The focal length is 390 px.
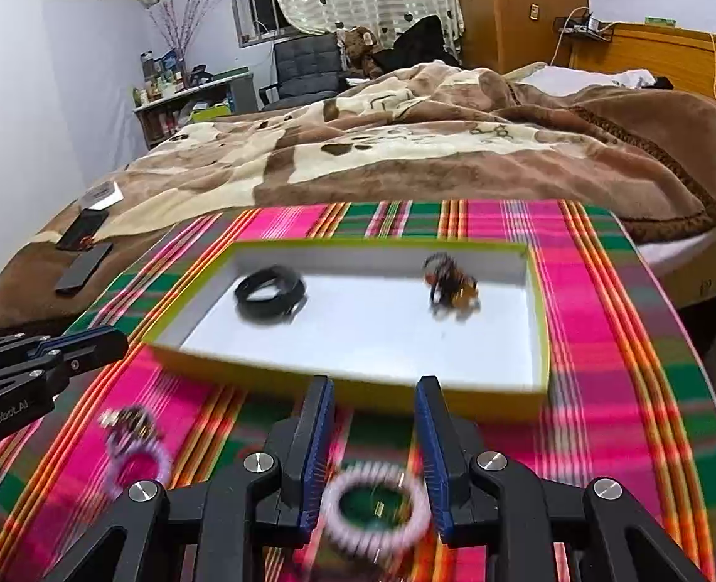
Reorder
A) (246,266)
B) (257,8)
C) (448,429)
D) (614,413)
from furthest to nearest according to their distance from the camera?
(257,8) > (246,266) > (614,413) > (448,429)

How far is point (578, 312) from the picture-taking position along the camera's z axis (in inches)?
10.42

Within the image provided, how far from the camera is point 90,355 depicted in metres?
0.169

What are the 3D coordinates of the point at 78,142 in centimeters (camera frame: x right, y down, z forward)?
(-151.1, -79.3, 155.6)

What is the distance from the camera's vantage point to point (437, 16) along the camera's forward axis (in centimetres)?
208.0

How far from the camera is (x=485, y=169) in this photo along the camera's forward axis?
670 mm

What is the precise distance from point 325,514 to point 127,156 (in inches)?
99.29

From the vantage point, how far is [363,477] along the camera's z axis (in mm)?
185

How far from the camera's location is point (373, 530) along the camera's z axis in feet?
0.542

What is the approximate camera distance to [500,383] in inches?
8.93

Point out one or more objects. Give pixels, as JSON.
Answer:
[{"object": "white bead bracelet", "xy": [374, 511]}, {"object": "dark beaded bracelet", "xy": [451, 285]}, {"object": "pink-white bead bracelet", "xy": [139, 461]}, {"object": "black band", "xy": [271, 294]}]

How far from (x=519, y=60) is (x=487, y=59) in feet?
0.789

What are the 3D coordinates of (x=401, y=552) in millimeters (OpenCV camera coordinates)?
(19, 118, 145)

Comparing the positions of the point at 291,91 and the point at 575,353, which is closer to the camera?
the point at 575,353

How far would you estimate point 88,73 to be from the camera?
1552mm

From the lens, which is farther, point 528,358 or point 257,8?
point 257,8

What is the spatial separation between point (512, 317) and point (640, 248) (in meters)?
0.426

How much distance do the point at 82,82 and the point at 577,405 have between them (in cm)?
247.3
